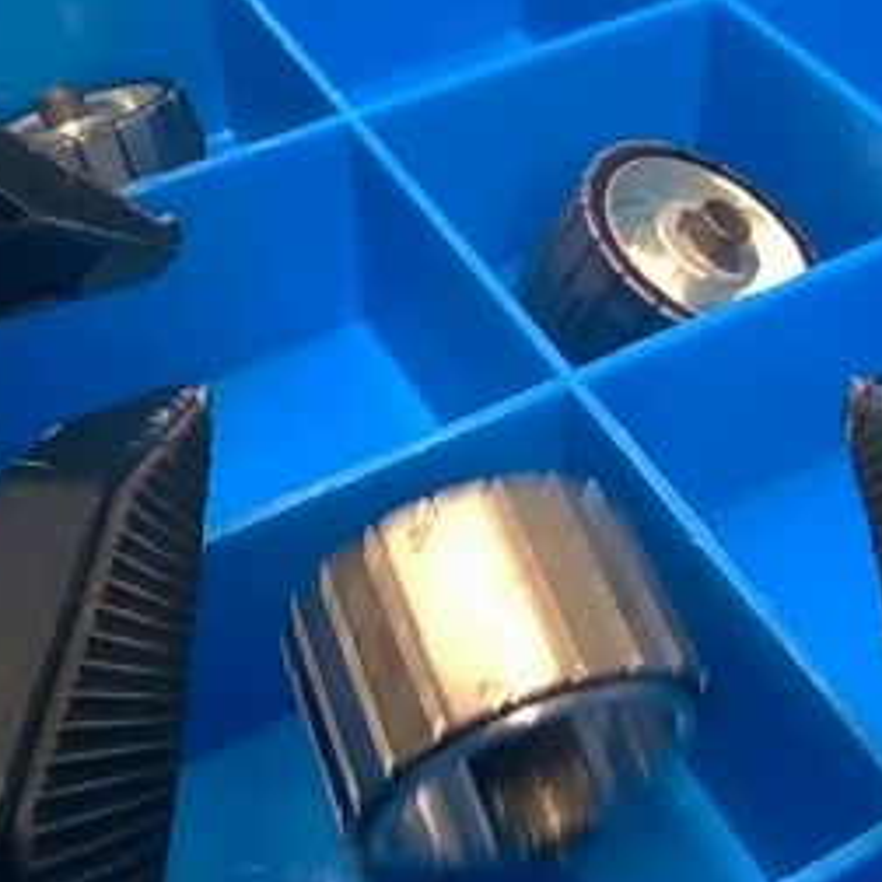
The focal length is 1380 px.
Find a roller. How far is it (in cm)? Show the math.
Position in the image: (495, 673)
Edges: (315, 745), (669, 604)
Span in pixels = √((669 − 315)² + (745 − 604)²) = 381 px
True span ≈ 3.7 cm
Distance = focal length × true span / span in pixels = 1380 × 3.7 / 381 = 13.4 cm
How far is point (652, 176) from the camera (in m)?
0.185
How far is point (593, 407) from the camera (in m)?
0.147
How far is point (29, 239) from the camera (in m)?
0.113
